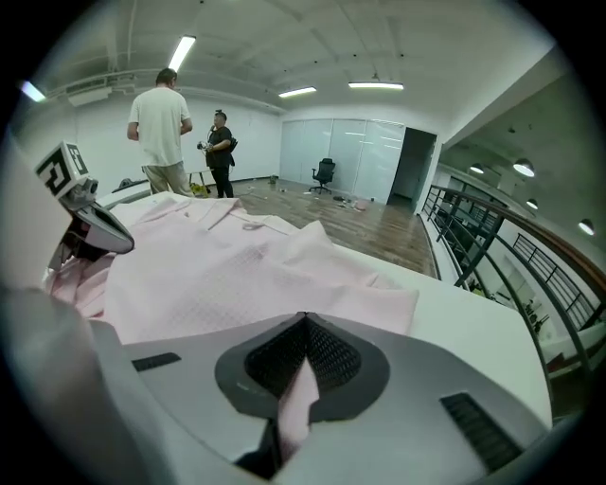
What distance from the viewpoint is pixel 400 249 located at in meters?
2.130

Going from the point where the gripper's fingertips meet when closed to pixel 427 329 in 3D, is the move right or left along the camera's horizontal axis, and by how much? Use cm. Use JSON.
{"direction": "right", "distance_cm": 23.0}

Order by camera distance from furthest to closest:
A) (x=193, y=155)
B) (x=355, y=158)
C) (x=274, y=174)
1. (x=274, y=174)
2. (x=355, y=158)
3. (x=193, y=155)

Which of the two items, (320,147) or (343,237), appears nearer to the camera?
(343,237)

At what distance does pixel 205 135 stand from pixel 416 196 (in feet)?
21.950

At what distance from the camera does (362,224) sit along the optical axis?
2.780 meters

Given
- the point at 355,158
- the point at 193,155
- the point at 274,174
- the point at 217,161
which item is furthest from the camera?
the point at 274,174

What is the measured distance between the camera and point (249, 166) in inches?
183.23

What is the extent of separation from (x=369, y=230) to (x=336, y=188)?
9.117ft

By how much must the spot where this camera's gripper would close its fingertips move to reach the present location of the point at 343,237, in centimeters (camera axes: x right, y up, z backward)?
(60.5, 17.2, -209.9)

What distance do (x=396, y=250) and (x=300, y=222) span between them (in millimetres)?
1675

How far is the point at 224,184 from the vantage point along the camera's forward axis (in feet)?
7.682

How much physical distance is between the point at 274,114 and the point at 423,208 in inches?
252.33

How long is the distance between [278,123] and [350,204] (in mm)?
4572

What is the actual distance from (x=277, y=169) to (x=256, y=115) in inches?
92.38

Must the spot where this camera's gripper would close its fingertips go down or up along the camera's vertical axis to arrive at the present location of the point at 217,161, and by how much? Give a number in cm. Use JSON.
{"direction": "up", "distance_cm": 148.5}

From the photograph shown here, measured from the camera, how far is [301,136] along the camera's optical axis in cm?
470.8

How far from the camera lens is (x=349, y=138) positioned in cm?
391.4

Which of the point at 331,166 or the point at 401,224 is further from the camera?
the point at 331,166

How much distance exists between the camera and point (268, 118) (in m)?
4.317

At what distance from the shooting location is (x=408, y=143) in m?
3.285

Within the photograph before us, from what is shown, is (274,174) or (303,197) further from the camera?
(274,174)

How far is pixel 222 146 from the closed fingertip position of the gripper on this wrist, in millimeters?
2787

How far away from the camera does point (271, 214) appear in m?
2.623

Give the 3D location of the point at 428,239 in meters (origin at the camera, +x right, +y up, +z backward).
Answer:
(2.696, 0.126, -2.561)

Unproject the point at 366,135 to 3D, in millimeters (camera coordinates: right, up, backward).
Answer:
(1922, 3401, -3621)

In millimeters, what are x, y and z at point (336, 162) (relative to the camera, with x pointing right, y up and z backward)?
(1072, 2821, -4437)
